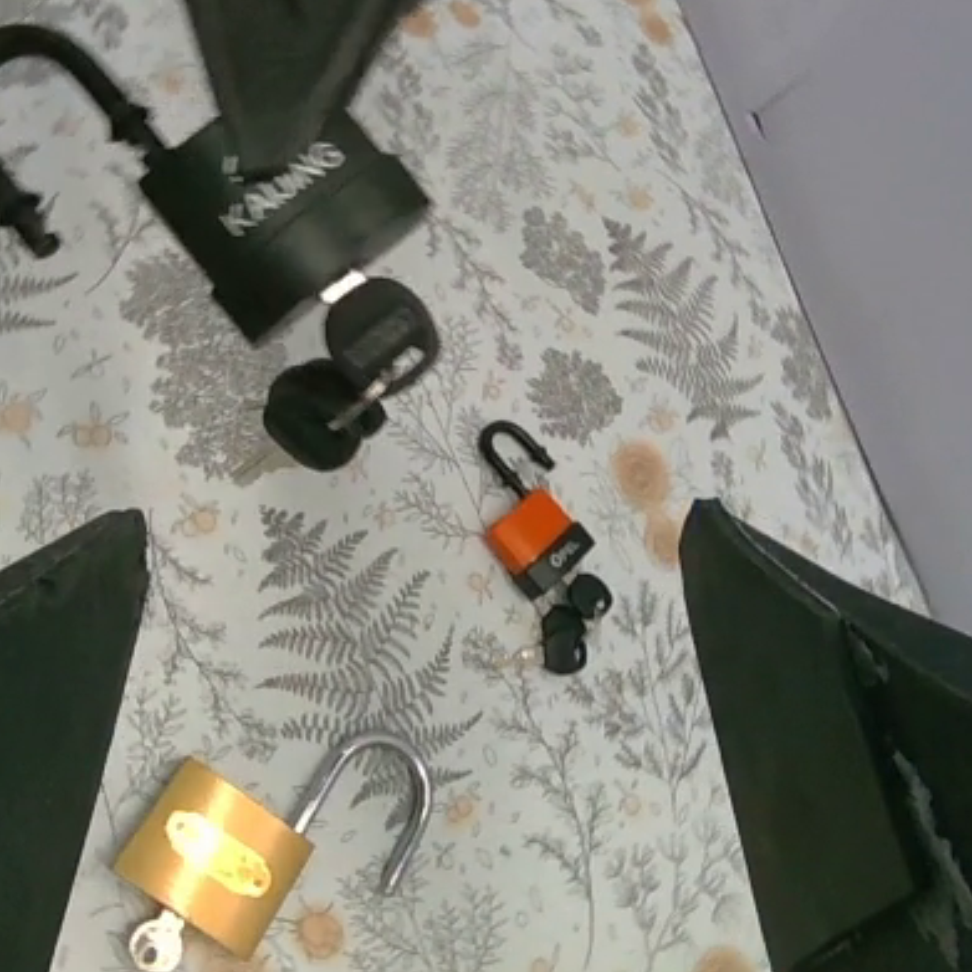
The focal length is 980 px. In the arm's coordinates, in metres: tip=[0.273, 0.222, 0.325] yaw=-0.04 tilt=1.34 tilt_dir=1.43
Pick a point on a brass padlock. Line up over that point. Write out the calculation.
Brass padlock: pixel (210, 853)
Where the gripper would land: (135, 742)
Gap right in the image ≈ 0.033 m
Gap up in the image ≈ -0.043 m
Image right, in the arm's axes = (cos(yaw), sin(yaw)) = (cos(-0.04), sin(-0.04)) = (0.999, -0.040)
Image up, in the arm's axes = (-sin(yaw), cos(yaw)) = (0.040, 0.999)
Move = gap right * image right + gap up * image up = 0.033 * (0.999, -0.040) + (-0.043) * (0.040, 0.999) = (0.031, -0.044) m
Goal = tip + move = (0.273, 0.222) + (0.031, -0.044) = (0.304, 0.178) m
Length of the move = sqrt(0.031^2 + (-0.044)^2) = 0.054 m
Already lined up (within 0.02 m)? 0.054 >= 0.02, so no
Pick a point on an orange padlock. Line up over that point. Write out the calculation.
Orange padlock: pixel (535, 538)
Where the gripper would land: (135, 742)
Gap right in the image ≈ 0.181 m
Gap up in the image ≈ 0.103 m
Image right, in the arm's axes = (cos(yaw), sin(yaw)) = (cos(-0.04), sin(-0.04)) = (0.999, -0.040)
Image up, in the arm's axes = (-sin(yaw), cos(yaw)) = (0.040, 0.999)
Move = gap right * image right + gap up * image up = 0.181 * (0.999, -0.040) + 0.103 * (0.040, 0.999) = (0.185, 0.096) m
Goal = tip + move = (0.273, 0.222) + (0.185, 0.096) = (0.458, 0.318) m
Length of the move = sqrt(0.185^2 + 0.096^2) = 0.208 m
Already lined up (within 0.02 m)? 0.208 >= 0.02, so no
